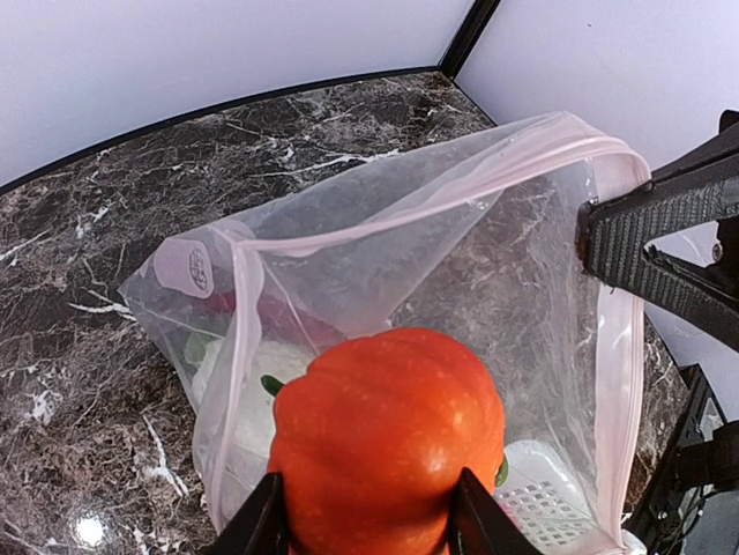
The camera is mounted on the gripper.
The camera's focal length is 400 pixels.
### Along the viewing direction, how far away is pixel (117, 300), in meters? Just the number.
0.304

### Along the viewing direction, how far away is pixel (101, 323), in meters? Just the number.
0.291

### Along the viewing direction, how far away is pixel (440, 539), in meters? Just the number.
0.078

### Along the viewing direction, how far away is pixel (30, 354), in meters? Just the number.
0.255

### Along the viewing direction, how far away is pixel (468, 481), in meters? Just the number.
0.080

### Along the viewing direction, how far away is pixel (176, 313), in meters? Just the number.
0.309

